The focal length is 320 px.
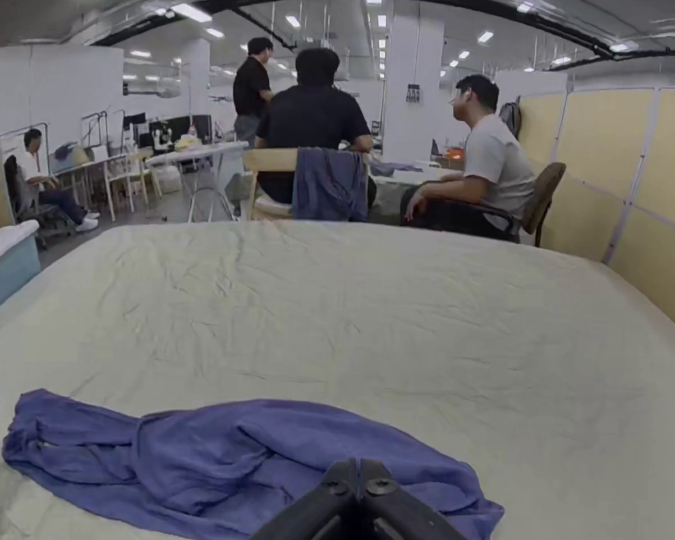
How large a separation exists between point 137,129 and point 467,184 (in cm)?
661.7

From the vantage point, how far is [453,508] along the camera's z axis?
21.1 cm

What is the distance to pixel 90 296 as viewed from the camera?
2.084ft

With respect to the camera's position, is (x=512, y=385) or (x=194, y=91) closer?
(x=512, y=385)

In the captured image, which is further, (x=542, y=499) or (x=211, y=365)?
(x=211, y=365)

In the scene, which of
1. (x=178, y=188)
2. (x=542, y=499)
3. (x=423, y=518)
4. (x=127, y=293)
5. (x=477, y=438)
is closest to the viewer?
(x=423, y=518)

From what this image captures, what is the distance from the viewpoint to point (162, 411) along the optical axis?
1.167ft

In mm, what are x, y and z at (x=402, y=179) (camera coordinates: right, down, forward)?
(419, -610, 2051)

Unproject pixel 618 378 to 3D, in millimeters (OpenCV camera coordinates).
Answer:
(505, 172, 398)

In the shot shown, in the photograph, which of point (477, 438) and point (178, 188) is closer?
point (477, 438)

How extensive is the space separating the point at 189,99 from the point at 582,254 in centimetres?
794.5

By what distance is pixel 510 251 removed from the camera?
93.7 cm

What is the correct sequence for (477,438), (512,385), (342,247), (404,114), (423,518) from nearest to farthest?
(423,518), (477,438), (512,385), (342,247), (404,114)

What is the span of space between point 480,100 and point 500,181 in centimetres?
42.0

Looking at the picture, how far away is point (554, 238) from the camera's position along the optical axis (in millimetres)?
1888

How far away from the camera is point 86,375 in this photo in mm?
405

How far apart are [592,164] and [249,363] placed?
214.0cm

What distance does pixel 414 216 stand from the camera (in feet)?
4.759

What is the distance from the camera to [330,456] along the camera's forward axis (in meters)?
0.269

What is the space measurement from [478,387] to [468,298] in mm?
269

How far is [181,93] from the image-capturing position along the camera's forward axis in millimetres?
6272

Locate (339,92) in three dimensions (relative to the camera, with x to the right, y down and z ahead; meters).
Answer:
(-0.007, -0.850, 1.390)

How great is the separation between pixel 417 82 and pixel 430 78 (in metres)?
0.268
